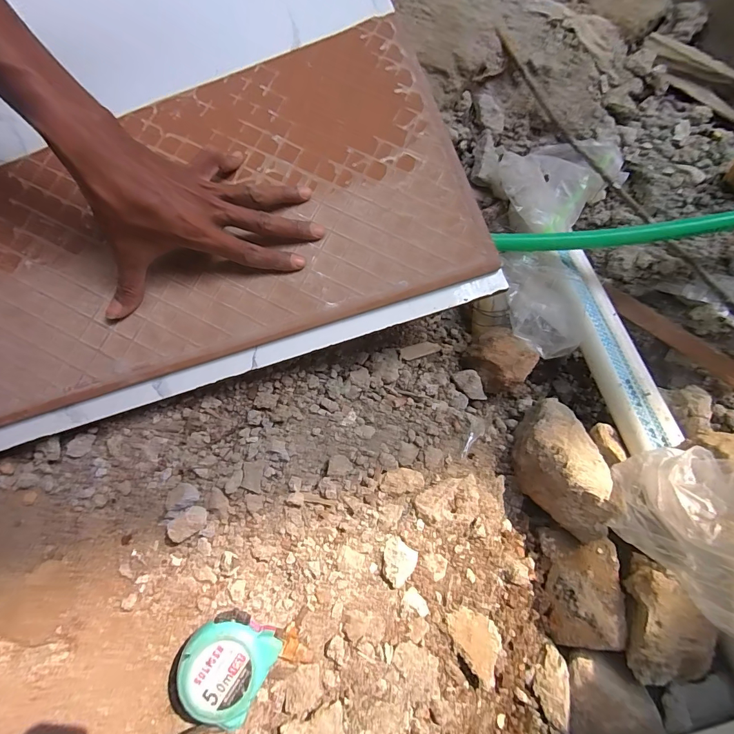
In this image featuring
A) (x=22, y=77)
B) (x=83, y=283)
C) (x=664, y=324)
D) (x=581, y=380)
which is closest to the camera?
(x=22, y=77)

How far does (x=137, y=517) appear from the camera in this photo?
34.7cm

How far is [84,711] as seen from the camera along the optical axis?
0.295 m

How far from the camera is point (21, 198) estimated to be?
1.192ft

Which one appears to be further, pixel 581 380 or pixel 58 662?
pixel 581 380

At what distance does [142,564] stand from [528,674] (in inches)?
14.36

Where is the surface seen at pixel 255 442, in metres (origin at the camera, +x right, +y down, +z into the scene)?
(-0.106, 0.072, 0.366)

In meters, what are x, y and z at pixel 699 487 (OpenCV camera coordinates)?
(0.262, 0.095, 0.303)

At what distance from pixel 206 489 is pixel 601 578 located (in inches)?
15.48

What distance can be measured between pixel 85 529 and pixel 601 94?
757mm

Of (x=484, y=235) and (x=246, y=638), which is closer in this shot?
(x=246, y=638)

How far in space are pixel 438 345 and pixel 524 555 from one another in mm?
240

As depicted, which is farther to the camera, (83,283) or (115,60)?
(115,60)

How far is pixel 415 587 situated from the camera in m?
0.357

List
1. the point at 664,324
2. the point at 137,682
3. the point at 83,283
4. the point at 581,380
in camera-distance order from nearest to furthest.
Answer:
the point at 137,682 → the point at 83,283 → the point at 664,324 → the point at 581,380

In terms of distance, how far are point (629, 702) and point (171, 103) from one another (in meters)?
0.704

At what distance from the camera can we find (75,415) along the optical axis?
1.110 feet

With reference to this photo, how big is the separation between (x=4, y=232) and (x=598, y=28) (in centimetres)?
72.5

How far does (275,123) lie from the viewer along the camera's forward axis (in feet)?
1.245

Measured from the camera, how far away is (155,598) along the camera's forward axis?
1.062ft

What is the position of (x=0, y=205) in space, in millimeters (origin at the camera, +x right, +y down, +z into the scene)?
(-345, -152, 362)

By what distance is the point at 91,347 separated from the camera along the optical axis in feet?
1.118

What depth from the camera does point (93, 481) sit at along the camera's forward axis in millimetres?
353
